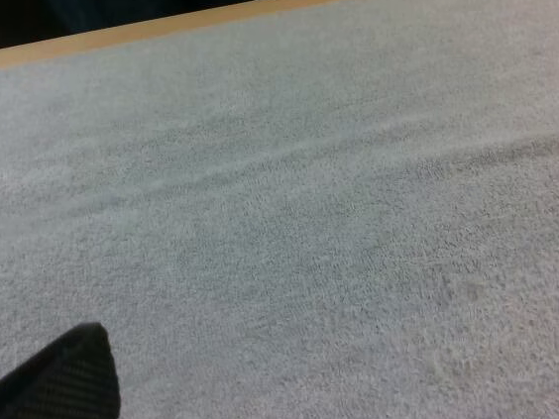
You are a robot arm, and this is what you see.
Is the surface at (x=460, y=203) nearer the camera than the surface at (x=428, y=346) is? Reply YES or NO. NO
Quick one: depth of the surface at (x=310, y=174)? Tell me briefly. Roughly 45.9 cm.
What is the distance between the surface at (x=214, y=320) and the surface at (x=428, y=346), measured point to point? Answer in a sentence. That's roughly 12.7 cm.
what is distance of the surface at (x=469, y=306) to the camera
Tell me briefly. Roughly 36.0 cm.
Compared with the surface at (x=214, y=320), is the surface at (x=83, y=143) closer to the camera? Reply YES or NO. NO
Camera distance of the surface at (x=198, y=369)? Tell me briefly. Somewhere near 34.4 cm.
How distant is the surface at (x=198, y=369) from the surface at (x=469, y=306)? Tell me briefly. approx 16.4 cm
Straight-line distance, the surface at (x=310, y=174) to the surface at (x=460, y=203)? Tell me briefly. About 11.2 cm apart.
